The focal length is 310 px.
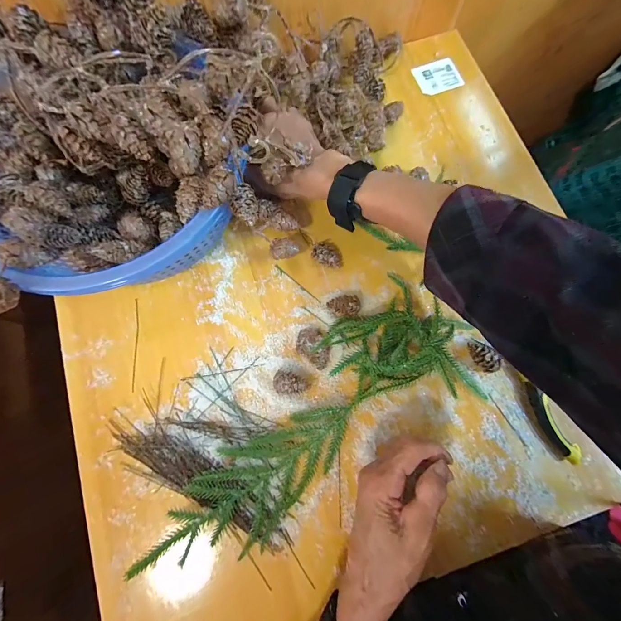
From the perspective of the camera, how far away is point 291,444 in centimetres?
31.6

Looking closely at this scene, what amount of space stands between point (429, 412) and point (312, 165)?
0.273 metres

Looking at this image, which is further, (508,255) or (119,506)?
(119,506)

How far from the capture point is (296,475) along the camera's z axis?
313 mm

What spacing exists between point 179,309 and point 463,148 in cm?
39.7

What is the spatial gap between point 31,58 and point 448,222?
1.158ft

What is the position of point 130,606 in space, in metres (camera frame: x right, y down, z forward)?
(-0.166, 0.272, 0.303)

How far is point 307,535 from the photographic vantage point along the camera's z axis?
0.306 metres

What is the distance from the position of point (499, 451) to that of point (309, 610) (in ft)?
0.764

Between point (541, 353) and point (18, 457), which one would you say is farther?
point (18, 457)

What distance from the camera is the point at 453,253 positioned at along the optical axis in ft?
0.767

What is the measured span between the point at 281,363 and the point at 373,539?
168 mm

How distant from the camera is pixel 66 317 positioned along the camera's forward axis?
35.2 centimetres

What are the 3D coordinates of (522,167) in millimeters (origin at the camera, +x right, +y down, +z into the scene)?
(259, -176, 369)

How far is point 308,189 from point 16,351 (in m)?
0.571

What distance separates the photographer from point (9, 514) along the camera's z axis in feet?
1.533

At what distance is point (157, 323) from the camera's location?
1.144 ft

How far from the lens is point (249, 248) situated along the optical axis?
36.6 centimetres

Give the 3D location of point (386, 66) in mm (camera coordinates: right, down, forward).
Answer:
(102, -327, 402)

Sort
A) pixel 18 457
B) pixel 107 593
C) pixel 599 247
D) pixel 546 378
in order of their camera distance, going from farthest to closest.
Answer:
pixel 18 457 → pixel 107 593 → pixel 546 378 → pixel 599 247

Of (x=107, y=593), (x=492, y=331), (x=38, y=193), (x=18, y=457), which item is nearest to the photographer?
(x=492, y=331)

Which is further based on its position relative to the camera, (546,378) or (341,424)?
(341,424)

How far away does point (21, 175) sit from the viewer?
294 millimetres
